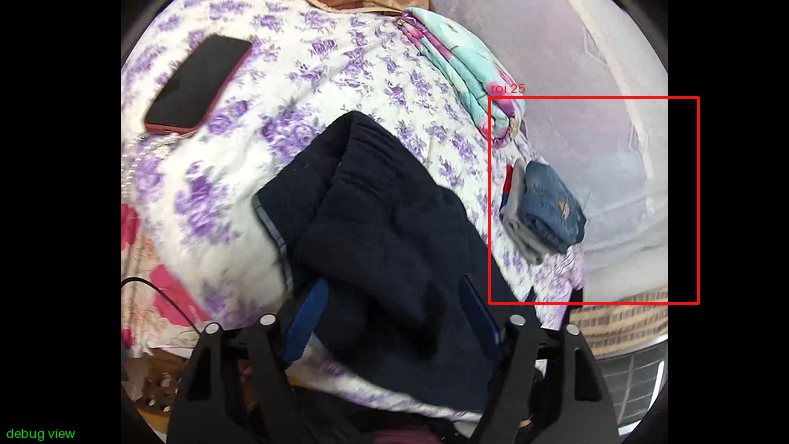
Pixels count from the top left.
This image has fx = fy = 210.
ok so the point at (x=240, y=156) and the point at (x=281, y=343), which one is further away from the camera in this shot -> point at (x=240, y=156)
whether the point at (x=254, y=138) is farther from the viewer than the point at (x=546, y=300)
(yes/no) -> No
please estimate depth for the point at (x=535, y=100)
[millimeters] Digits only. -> 585
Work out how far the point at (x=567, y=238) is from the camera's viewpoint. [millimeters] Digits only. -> 370
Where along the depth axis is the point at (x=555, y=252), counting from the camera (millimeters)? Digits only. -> 441
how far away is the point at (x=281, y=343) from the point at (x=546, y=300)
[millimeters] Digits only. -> 888
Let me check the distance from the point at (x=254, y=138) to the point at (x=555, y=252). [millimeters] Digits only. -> 643
